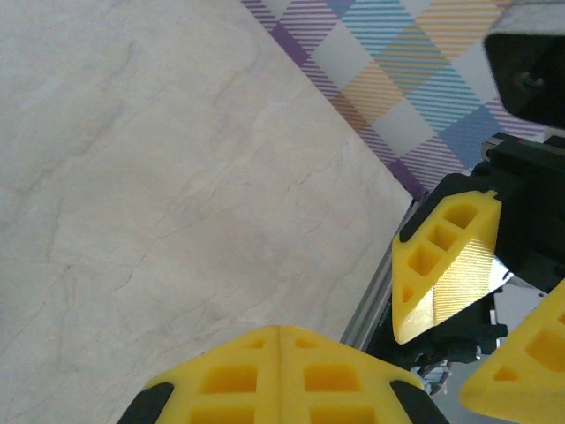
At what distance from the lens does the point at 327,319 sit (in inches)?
17.45

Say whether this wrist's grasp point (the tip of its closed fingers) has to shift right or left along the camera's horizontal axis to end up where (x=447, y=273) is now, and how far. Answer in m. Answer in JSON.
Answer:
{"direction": "right", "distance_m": 0.063}

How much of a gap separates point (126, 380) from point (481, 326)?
1.183 feet

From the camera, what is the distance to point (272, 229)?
450 millimetres

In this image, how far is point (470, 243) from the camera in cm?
12.9

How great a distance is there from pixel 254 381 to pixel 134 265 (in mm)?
309

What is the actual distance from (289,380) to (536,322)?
0.086 meters

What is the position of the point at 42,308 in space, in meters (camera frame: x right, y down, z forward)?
(-0.202, 0.082, 0.295)

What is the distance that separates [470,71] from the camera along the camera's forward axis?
21.25 inches

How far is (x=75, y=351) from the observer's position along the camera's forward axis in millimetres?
296

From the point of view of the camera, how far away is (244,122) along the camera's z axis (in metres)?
0.492

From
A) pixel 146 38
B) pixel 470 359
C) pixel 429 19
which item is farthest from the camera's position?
pixel 429 19

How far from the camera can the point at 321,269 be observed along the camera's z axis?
46.7 centimetres

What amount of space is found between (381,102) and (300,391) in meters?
0.655

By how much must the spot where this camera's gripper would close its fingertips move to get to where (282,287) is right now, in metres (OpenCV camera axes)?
(0.006, 0.056, 0.334)

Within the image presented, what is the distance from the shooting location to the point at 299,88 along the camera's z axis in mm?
585

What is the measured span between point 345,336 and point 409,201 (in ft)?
0.978

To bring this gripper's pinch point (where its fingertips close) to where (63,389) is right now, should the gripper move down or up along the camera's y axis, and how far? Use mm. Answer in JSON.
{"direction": "down", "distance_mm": 110}

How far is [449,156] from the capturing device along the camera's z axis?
635 mm

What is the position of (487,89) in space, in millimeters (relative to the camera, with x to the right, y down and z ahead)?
(332, -195, 541)

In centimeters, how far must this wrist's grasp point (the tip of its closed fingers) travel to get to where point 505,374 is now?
7.0

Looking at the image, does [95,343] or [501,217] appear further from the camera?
[95,343]

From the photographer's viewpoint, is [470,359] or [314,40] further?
[314,40]

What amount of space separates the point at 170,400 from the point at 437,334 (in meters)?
0.402

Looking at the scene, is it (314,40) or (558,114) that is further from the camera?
(314,40)

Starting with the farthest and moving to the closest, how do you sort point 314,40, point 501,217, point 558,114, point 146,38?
point 314,40, point 146,38, point 501,217, point 558,114

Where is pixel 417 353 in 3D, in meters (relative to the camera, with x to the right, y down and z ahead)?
(0.184, 0.185, 0.452)
